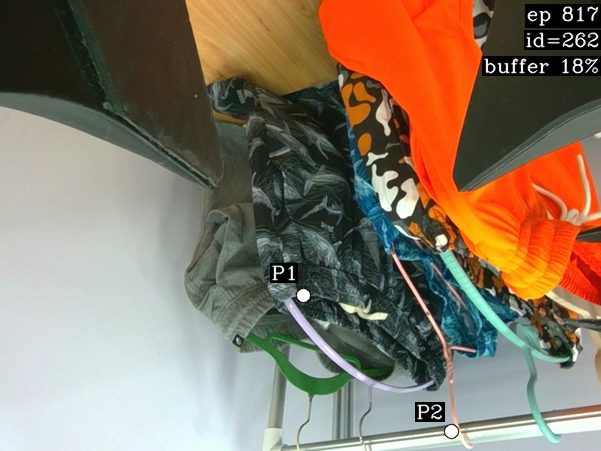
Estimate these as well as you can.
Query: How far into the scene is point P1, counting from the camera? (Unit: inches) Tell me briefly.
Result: About 18.4 inches.
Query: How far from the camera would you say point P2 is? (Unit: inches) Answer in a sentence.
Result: It's 15.8 inches away.
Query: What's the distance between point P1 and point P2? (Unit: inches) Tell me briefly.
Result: About 8.4 inches apart.
